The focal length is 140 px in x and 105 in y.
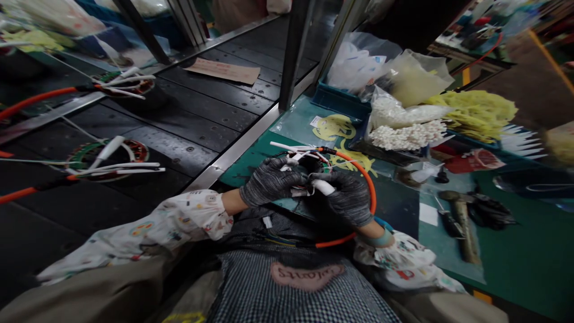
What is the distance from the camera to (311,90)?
51.7 centimetres

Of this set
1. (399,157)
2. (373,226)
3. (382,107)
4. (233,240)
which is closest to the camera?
(373,226)

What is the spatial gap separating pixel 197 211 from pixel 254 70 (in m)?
0.63

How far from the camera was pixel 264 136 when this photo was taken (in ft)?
1.33

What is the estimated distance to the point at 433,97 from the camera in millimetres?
399

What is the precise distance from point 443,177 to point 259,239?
0.59 metres

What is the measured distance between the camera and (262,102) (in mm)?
467

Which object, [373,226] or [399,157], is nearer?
[373,226]

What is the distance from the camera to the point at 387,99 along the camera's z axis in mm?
306

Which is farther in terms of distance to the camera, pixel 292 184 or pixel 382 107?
pixel 382 107

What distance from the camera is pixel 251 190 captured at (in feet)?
0.87

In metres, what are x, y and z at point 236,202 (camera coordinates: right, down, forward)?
(-0.092, 0.101, 0.266)

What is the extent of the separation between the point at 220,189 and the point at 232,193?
0.520 ft

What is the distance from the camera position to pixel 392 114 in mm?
304

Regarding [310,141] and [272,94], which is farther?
[272,94]

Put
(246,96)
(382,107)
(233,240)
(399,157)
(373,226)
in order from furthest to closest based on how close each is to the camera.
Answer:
(246,96)
(399,157)
(233,240)
(382,107)
(373,226)

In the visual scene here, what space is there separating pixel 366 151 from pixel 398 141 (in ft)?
0.36

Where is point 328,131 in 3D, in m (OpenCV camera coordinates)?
(0.139, -0.129, 0.447)

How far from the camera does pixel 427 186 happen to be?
16.26 inches

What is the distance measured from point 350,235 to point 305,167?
22.9 cm

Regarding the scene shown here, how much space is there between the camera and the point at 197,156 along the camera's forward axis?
36.0cm

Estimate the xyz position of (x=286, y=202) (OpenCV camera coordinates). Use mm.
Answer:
(4, 125, 331)

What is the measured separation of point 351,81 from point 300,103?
0.535 feet
